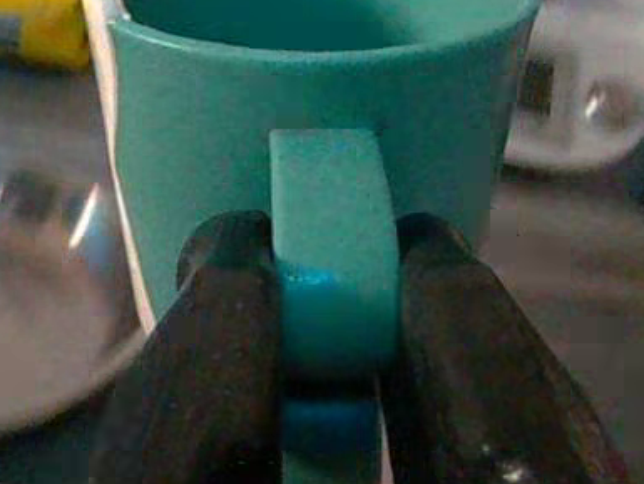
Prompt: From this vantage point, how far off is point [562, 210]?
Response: approx. 485 mm

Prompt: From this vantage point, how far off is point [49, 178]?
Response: approx. 262 mm

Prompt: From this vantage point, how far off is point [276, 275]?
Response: approx. 76 mm

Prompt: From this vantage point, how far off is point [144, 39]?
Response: approx. 95 mm

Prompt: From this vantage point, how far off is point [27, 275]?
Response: approx. 241 mm

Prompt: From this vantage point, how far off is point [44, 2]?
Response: approx. 400 mm

